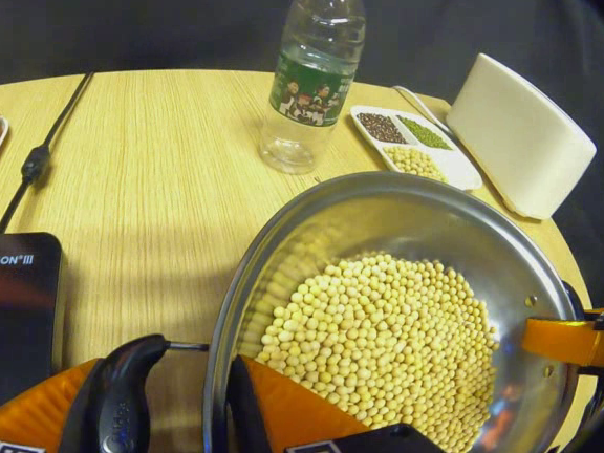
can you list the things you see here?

there's a metal pan full of yellow beans, a plastic bottle, a divided white tray of beans, a cream-coloured appliance, a black device, a cable and some orange and black gripper parts on or over a wooden table.

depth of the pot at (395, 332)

21.8 centimeters

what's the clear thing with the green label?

a plastic bottle

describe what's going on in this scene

a shiny metal pan holding lots of round yellow beans sits in front of the camera, with orange and black gripper fingers around it. behind it on a light wooden table are a clear bottle, a small sectioned tray and a cream-coloured appliance. the background is dark.

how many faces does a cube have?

a cube has six faces.

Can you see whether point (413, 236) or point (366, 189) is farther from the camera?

point (413, 236)

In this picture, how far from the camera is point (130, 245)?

22.3 centimeters

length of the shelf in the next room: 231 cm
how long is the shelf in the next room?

the shelf in the next room is 231 cm long.

